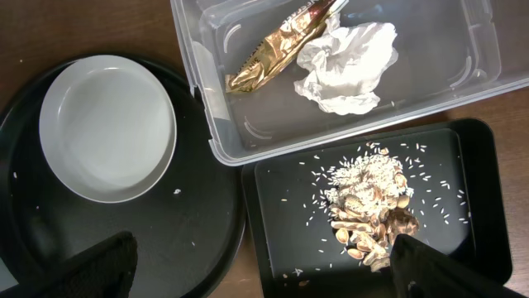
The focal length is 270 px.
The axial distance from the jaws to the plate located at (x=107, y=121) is 10.5 inches.
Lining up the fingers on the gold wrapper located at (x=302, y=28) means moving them 1.7 inches to the right and 2.7 inches up.
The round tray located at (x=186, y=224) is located 11.2 inches from the end effector's fingertips.
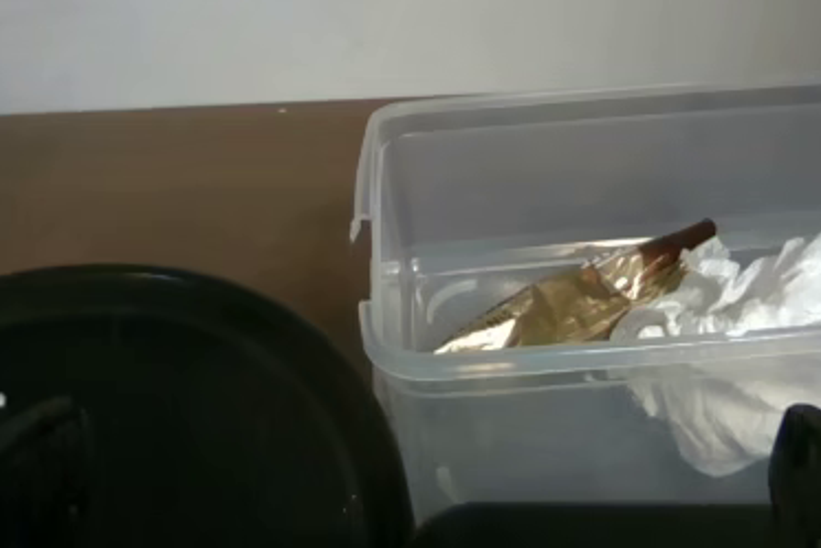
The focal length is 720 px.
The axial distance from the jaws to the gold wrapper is 8.1 inches.
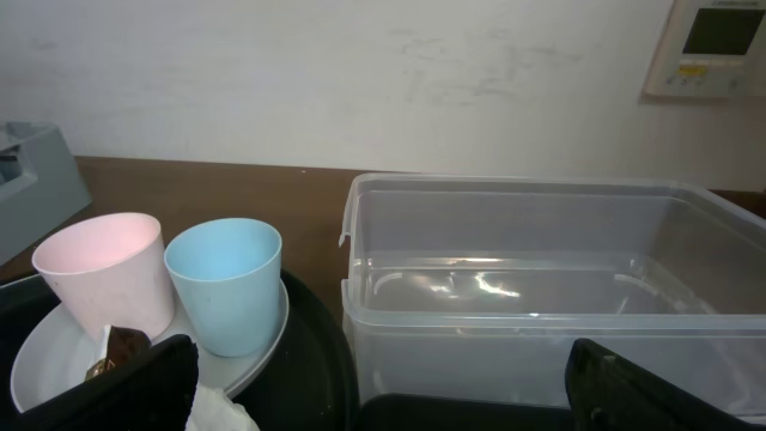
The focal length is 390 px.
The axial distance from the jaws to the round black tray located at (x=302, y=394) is 4.7 inches.
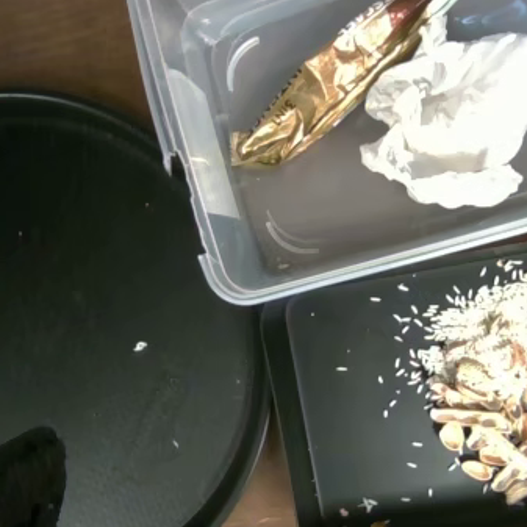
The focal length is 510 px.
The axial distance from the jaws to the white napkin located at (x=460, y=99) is 8.5 inches.
